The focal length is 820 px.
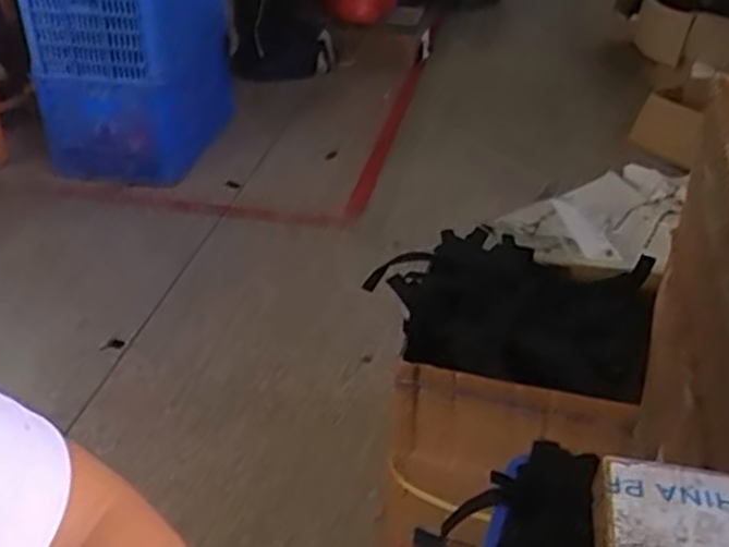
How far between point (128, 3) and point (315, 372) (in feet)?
3.449

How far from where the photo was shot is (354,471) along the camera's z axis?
56.18 inches

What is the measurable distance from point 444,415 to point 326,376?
1.910 feet

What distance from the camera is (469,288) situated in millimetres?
1337

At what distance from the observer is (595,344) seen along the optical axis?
114.0cm

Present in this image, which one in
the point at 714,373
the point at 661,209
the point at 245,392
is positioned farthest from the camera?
the point at 661,209

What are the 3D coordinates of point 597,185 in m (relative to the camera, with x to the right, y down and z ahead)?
(0.657, -0.247, 2.299)

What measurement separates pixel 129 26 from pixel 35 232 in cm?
58.2

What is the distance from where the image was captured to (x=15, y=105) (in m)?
2.327

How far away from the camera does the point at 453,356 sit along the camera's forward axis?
1.233 m

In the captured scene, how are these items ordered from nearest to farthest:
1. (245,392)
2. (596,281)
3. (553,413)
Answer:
(553,413)
(596,281)
(245,392)

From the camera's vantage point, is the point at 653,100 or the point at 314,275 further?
the point at 653,100

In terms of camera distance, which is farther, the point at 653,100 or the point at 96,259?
the point at 653,100

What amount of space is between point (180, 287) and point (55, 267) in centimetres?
32.9

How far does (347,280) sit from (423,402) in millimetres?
774

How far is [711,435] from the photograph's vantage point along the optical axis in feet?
2.117

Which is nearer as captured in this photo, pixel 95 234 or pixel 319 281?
pixel 319 281

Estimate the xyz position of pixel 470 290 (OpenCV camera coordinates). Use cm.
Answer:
(17.3, 2.8, 133.4)

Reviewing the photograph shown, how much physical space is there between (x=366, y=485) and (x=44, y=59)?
149.0 centimetres

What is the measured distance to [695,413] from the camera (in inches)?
25.65

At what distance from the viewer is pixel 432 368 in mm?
1076

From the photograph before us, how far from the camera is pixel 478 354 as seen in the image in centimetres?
120.5

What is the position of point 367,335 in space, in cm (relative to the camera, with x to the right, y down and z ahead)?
(0.7, 13.0, 172.1)
